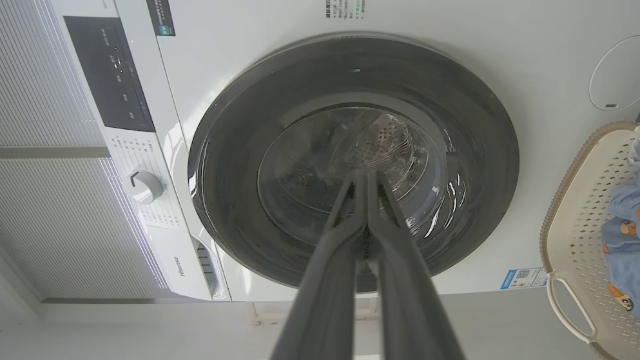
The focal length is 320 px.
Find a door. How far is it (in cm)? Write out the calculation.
Position in the image: (474, 108)
Edges: (187, 173), (517, 143)
Span in pixels = √((517 − 187)² + (173 − 143)²) = 331 px
Physical span ≈ 45.6 cm
Depth = focal length × physical span / span in pixels = 320 × 45.6 / 331 = 44.1 cm
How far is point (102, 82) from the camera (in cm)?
41.8
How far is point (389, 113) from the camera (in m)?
0.436
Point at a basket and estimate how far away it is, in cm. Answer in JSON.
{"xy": [564, 231], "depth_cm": 53.2}
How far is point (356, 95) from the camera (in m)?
0.403
